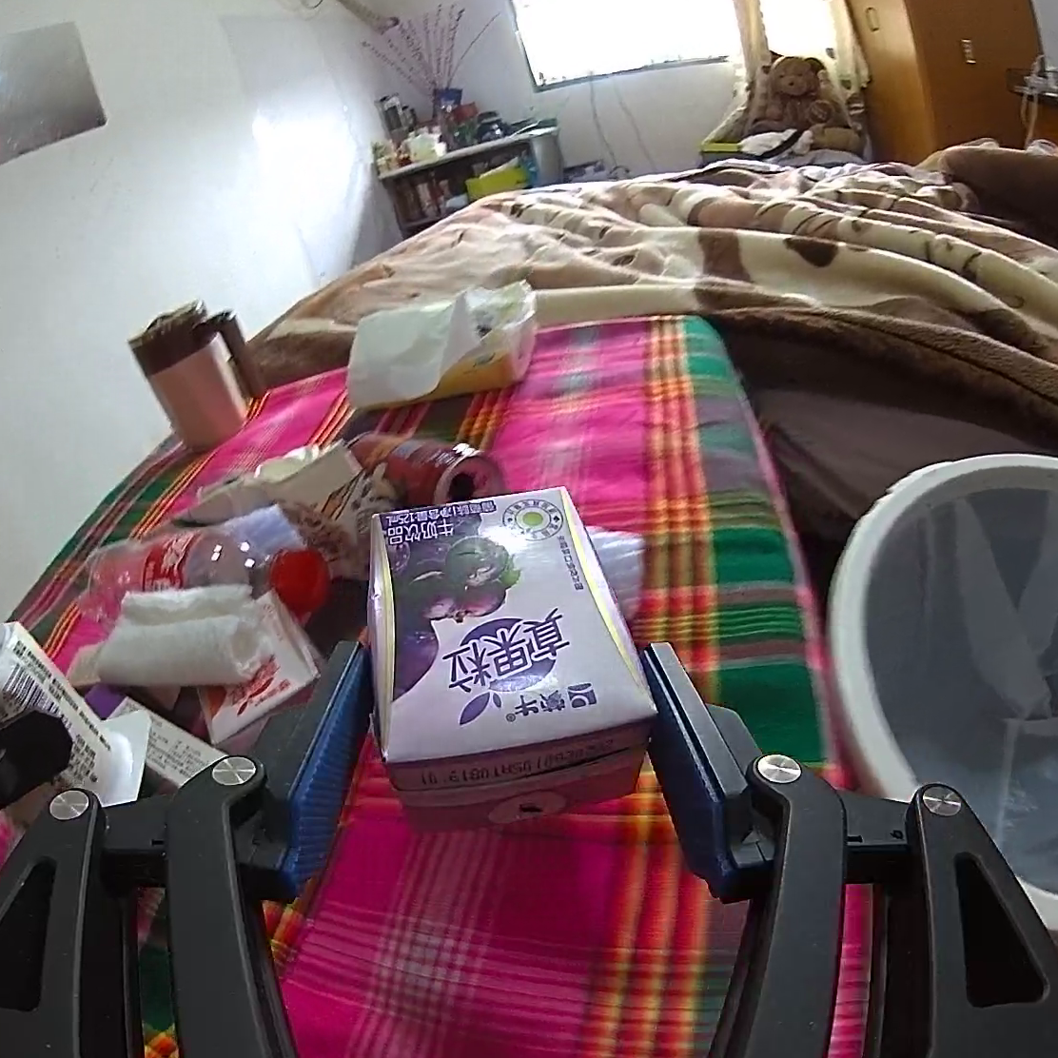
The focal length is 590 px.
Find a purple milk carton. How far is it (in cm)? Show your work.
Location: (502, 642)
Opposite edges: (372, 678), (630, 636)
Apparent span = sqrt((630 - 372)**2 + (678 - 636)**2) = 261 px
Real span ~ 5.0 cm
Depth = focal length * real span / apparent span = 590 * 5.0 / 261 = 11.3 cm
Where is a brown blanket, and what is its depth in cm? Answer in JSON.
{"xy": [892, 281], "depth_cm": 51.0}
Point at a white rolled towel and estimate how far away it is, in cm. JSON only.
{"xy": [179, 647], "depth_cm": 20.9}
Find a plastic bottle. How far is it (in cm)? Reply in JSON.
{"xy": [179, 561], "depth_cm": 25.7}
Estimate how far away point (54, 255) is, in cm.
101.0
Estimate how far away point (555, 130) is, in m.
2.175
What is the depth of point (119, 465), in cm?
125.2
